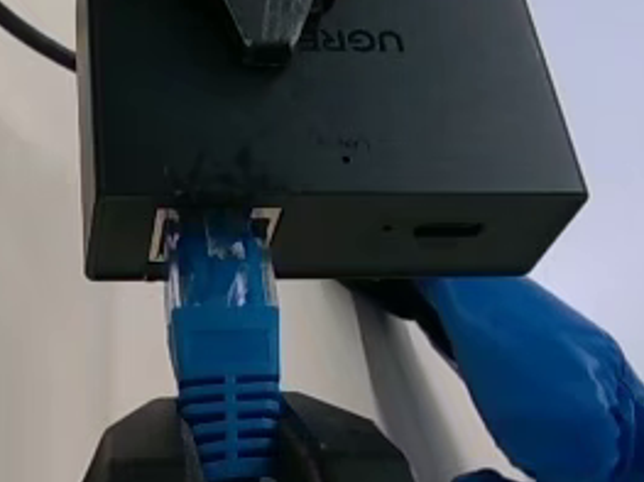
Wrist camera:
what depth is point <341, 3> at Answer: 0.128 meters
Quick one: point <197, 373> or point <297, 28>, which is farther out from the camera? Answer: Point <297, 28>
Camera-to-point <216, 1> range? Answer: 0.120 meters
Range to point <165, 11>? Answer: 0.122 meters
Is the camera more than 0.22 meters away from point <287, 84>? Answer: No
